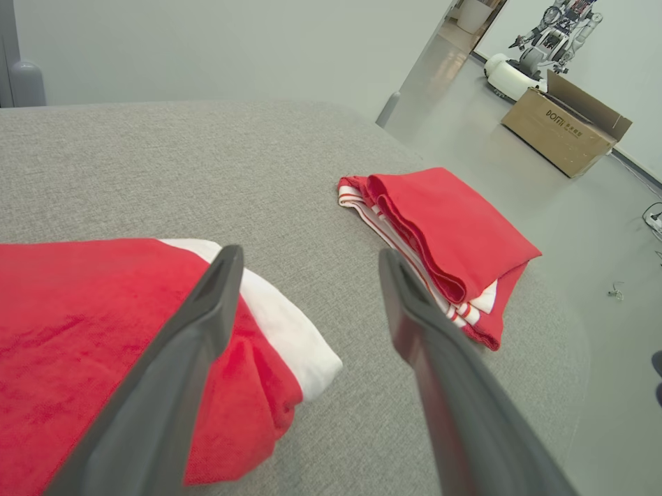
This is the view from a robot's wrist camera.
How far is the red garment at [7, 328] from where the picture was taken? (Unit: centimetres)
Approximately 10.5 centimetres.

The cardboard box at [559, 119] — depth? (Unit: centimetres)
Approximately 193.5 centimetres.

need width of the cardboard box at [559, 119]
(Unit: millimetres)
Approximately 566 millimetres.

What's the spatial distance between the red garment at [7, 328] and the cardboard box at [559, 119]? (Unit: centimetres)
Approximately 254.5 centimetres.

